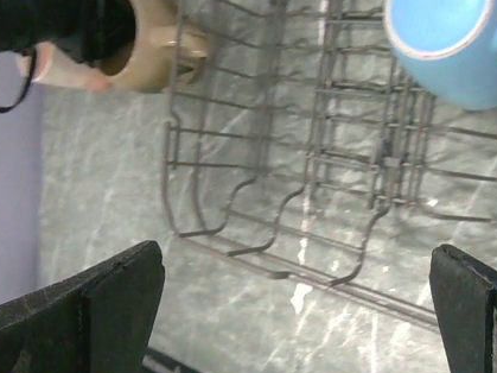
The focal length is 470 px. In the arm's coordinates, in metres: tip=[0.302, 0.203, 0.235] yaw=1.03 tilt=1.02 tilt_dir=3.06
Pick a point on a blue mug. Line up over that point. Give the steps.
Blue mug: pixel (462, 18)
Going straight down, the gripper lands at: (493, 217)
Error right in the picture: about 0.014 m (as if seen from straight overhead; perspective puts the point's pixel left of the landing spot)
Error up in the picture: about 0.104 m
Picture right, in the arm's axes = (cos(yaw), sin(yaw)) = (cos(1.03), sin(1.03)) = (0.515, 0.857)
Picture up, in the arm's axes = (-sin(yaw), cos(yaw)) = (-0.857, 0.515)
Move = error right * picture right + error up * picture up = 0.014 * (0.515, 0.857) + 0.104 * (-0.857, 0.515) = (-0.082, 0.066) m
New position = tip + move = (0.302, 0.203) + (-0.082, 0.066) = (0.220, 0.269) m
Distance to move = sqrt((-0.082)^2 + 0.066^2) = 0.105 m
Lined up to begin with (within 0.02 m)? 0.105 >= 0.02, so no
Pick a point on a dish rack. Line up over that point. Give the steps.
Dish rack: pixel (317, 172)
Going straight down, the gripper lands at: (493, 217)
Error right in the picture: about -0.152 m
Error up in the picture: about 0.034 m
Picture right, in the arm's axes = (cos(yaw), sin(yaw)) = (cos(1.03), sin(1.03)) = (0.515, 0.857)
Picture up, in the arm's axes = (-sin(yaw), cos(yaw)) = (-0.857, 0.515)
Move = error right * picture right + error up * picture up = -0.152 * (0.515, 0.857) + 0.034 * (-0.857, 0.515) = (-0.107, -0.113) m
New position = tip + move = (0.302, 0.203) + (-0.107, -0.113) = (0.195, 0.090) m
Distance to move = sqrt((-0.107)^2 + (-0.113)^2) = 0.156 m
Lined up to begin with (within 0.02 m)? 0.156 >= 0.02, so no
